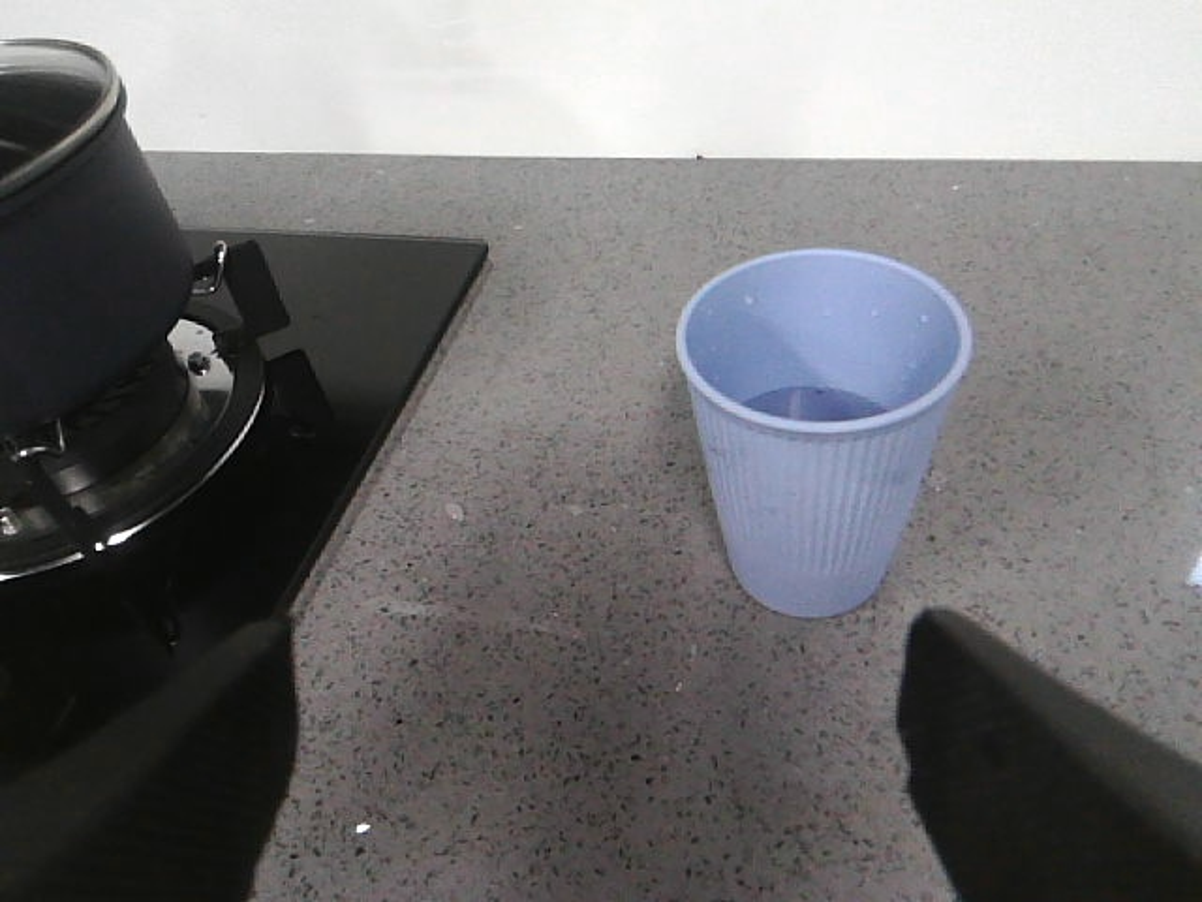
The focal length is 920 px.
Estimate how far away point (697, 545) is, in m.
0.348
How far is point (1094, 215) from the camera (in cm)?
46.5
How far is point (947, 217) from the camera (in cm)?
48.0
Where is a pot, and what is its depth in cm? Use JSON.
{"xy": [94, 252], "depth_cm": 32.7}
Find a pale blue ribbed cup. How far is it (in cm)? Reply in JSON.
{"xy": [816, 493], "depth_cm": 25.7}
